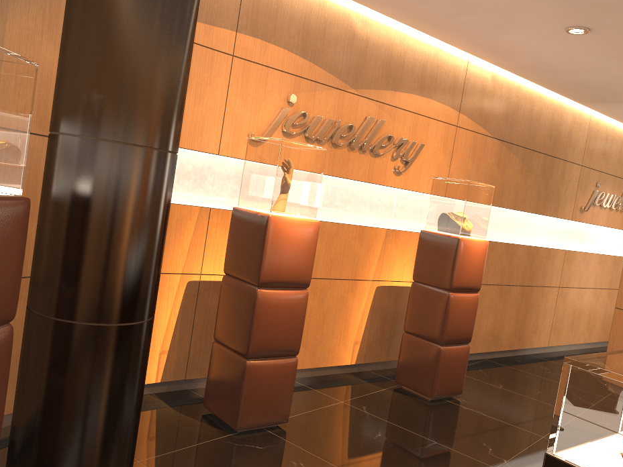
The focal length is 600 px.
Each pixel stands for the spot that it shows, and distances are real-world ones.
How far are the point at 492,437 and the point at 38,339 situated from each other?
3.54 metres

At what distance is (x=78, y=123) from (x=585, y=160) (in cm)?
724

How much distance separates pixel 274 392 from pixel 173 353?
896 mm

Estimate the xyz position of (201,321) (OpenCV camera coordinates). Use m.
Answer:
(-0.86, 0.68, 4.60)

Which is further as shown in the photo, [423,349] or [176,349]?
[423,349]

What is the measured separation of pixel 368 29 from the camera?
524 centimetres

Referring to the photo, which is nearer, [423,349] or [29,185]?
[29,185]

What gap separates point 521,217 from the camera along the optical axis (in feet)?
23.9

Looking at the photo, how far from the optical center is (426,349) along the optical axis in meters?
5.40

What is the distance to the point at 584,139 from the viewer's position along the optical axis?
798 cm

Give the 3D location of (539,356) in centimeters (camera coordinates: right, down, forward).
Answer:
(303, 164, 799)

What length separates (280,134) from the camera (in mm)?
4810

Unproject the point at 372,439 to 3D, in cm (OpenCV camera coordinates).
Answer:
(44, 148, 429)

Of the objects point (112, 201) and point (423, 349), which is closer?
point (112, 201)

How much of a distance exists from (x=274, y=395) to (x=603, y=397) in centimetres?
241

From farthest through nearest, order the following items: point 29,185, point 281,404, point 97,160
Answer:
1. point 281,404
2. point 29,185
3. point 97,160

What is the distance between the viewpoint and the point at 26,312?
111 inches

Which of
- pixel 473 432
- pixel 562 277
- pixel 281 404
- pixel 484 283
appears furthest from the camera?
pixel 562 277

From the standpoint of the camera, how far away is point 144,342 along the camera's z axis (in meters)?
2.94

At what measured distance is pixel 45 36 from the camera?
3.29 m

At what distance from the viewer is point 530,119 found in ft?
23.3

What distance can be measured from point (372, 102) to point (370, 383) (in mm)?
2608

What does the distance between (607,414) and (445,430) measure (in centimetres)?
275
